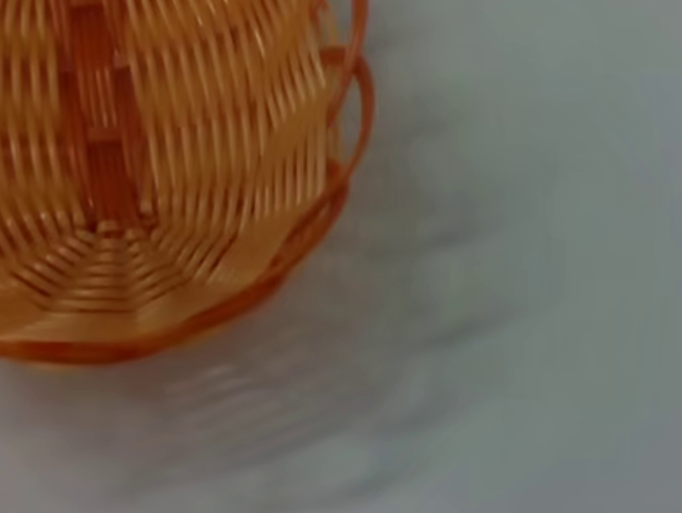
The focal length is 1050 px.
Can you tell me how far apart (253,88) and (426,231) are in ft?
0.18

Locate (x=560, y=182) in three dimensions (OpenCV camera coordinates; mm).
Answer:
(56, -19, 267)

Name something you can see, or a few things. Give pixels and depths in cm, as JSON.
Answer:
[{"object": "basket", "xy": [81, 110], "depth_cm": 26.2}]

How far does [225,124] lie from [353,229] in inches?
1.58

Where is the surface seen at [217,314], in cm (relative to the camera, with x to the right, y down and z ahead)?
(-2.4, 1.1, 20.2)

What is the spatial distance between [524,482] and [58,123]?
0.14 m

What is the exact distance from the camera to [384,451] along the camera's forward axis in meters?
0.23

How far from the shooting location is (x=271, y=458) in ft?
0.75

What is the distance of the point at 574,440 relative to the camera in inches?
9.16

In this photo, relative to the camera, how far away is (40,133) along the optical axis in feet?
0.84

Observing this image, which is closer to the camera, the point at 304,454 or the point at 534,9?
the point at 304,454

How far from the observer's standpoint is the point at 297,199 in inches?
8.94

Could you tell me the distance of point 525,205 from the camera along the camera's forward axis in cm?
26.3

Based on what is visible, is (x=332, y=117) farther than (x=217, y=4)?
No

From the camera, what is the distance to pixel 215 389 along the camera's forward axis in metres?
0.24

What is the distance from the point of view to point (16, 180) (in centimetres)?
24.8

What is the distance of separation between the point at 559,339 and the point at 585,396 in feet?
0.05

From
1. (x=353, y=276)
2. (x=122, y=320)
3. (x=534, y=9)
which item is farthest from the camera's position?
(x=534, y=9)
